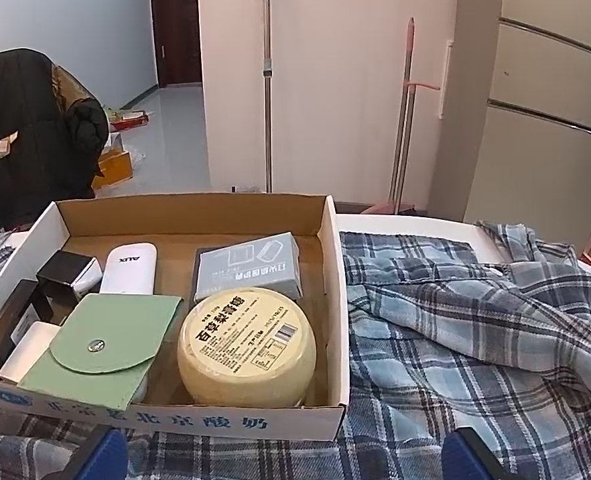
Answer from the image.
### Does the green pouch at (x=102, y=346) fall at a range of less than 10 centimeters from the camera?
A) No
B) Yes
A) No

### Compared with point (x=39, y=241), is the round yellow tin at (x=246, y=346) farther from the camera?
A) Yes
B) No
B) No

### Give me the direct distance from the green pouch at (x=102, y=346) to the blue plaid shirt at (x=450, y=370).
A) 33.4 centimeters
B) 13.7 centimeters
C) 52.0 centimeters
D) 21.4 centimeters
D) 21.4 centimeters

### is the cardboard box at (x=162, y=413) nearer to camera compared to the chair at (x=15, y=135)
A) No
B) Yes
B) Yes

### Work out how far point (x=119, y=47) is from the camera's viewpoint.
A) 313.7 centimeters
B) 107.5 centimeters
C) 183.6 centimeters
A) 313.7 centimeters

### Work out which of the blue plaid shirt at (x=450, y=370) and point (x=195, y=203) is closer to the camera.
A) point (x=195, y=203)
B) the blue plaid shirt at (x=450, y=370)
B) the blue plaid shirt at (x=450, y=370)

